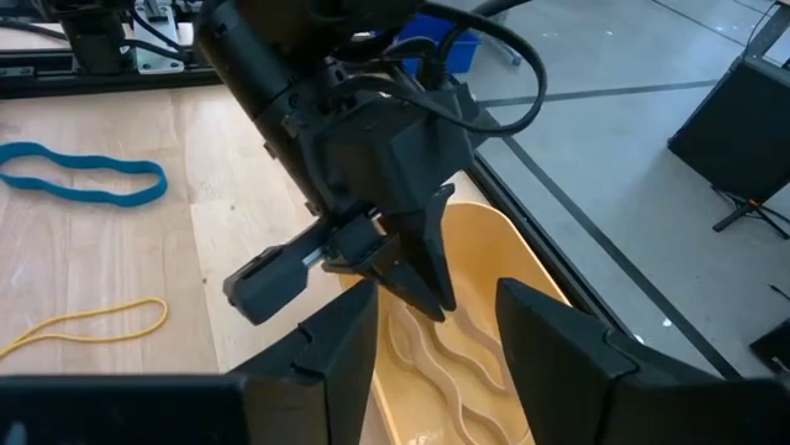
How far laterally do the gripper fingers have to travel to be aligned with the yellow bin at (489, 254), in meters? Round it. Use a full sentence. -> Lining my fingers up with the yellow bin at (489, 254) takes a sideways move of 0.07 meters to the right.
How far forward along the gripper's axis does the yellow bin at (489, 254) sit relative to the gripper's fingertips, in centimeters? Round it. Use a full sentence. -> Ignoring sideways offset, the yellow bin at (489, 254) is ahead of the fingertips along the gripper's axis by 21 centimeters.
